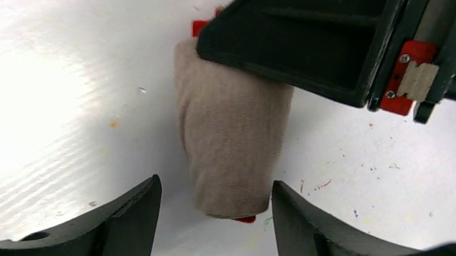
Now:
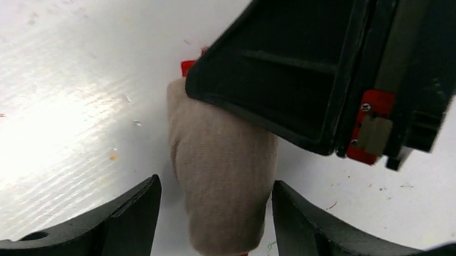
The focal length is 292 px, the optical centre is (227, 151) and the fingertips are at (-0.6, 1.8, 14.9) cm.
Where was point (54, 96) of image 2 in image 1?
[53, 54]
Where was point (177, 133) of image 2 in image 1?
[188, 93]
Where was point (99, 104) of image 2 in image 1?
[101, 68]
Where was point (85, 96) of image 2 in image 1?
[86, 57]
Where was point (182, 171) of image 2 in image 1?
[192, 132]
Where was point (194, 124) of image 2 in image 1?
[207, 84]
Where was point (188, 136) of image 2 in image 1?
[200, 96]
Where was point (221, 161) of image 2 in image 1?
[237, 120]
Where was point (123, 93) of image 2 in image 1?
[127, 56]
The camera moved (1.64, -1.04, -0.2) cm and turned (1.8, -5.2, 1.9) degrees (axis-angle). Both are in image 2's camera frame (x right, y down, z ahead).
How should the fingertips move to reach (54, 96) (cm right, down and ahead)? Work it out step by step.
Match in image 1: (53, 54)
Lens distortion: small
Corrected for the turn = (53, 54) rotated by (-1.8, 5.2, -1.9) degrees = (86, 73)
Disparity in x = 86 − 54 = 32 px
Pixels from centre = 86 − 227 = -141 px
Depth = (focal length × move right − pixels from centre × move ahead) ÷ disparity = (292 × 1.64 − (-141) × (-0.2)) ÷ 32 = (478.88 − 28.2) ÷ 32 = 450.68 ÷ 32 = 14.1 cm
Right of the camera ≈ -8.5 cm
Down from the camera ≈ -2.7 cm
Offset = (right, down, depth) − fingertips = (-8.5, -2.7, 14.1) − (-0.6, 1.8, 14.9) = (-7.9, -4.5, -0.8) cm
Would the fingertips close on that exact spot? no
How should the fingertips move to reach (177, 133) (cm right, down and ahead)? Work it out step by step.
Match in image 1: (188, 93)
Lens distortion: small
Corrected for the turn = (188, 93) rotated by (-1.8, 5.2, -1.9) degrees = (213, 104)
Disparity in x = 213 − 177 = 36 px
Pixels from centre = 213 − 227 = -14 px
Depth = (focal length × move right − pixels from centre × move ahead) ÷ disparity = (292 × 1.64 − (-14) × (-0.2)) ÷ 36 = (478.88 − 2.8) ÷ 36 = 476.08 ÷ 36 = 13.2 cm
Right of the camera = (x − centre x) × depth ÷ focal length = (177 − 227) × 13.2 ÷ 292 = -2.3 cm
Down from the camera = (y − centre y) × depth ÷ focal length = (133 − 151) × 13.2 ÷ 292 = -0.8 cm
Offset = (right, down, depth) − fingertips = (-2.3, -0.8, 13.2) − (-0.6, 1.8, 14.9) = (-1.7, -2.6, -1.7) cm
Would the fingertips close on that exact spot? no
